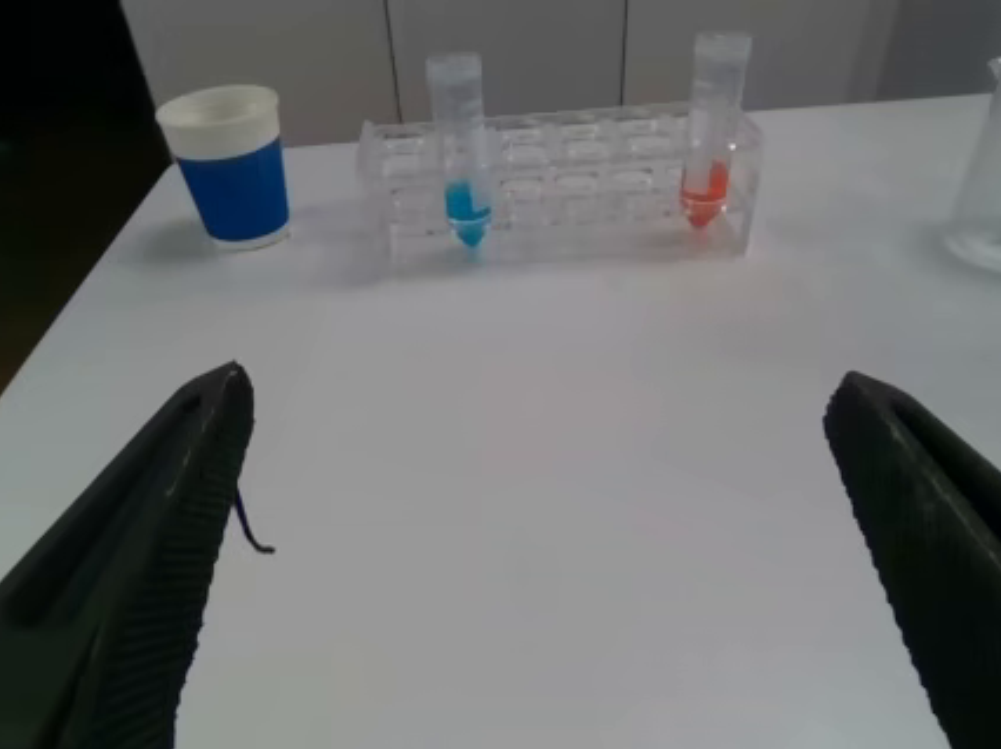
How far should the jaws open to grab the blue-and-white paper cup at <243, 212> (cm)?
6 centimetres
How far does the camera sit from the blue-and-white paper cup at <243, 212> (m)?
0.51 metres
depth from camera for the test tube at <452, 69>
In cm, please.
44 centimetres
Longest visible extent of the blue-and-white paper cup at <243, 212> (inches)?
4 inches
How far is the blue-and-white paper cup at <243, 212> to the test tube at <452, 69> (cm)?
17 centimetres
